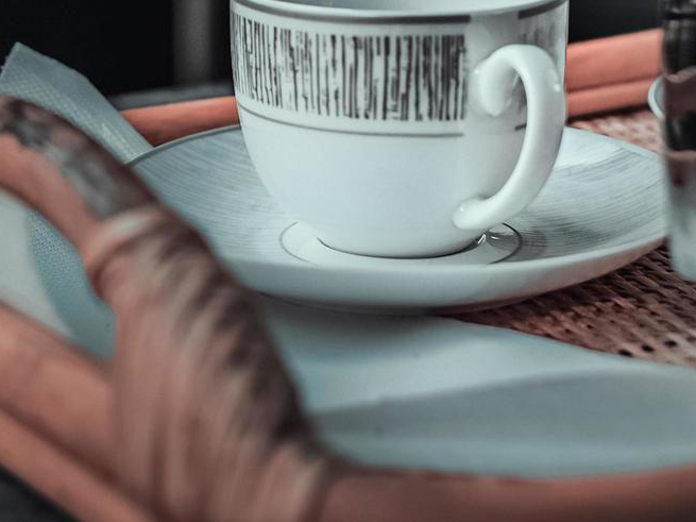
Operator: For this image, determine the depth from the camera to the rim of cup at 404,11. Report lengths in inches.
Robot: 22.9
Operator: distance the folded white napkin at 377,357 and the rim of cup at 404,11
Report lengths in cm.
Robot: 11.8
